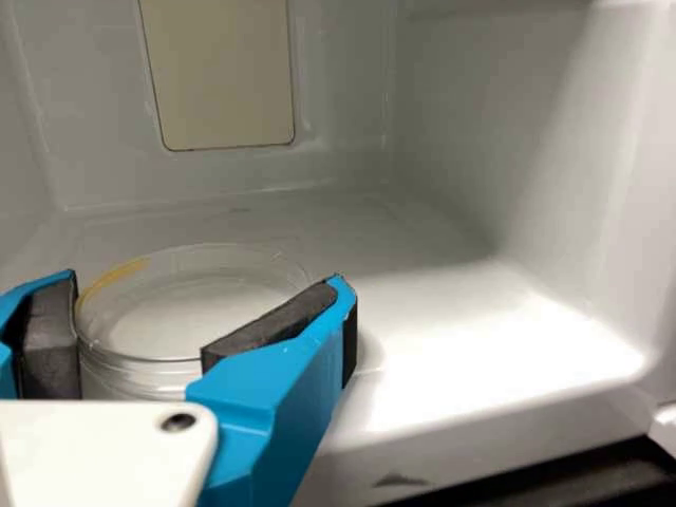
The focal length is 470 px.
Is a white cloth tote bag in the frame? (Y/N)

N

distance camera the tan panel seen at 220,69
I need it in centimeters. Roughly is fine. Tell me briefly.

Looks like 35 cm.

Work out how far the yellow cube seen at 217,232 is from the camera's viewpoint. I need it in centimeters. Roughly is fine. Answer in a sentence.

There isn't a yellow cube in this view.

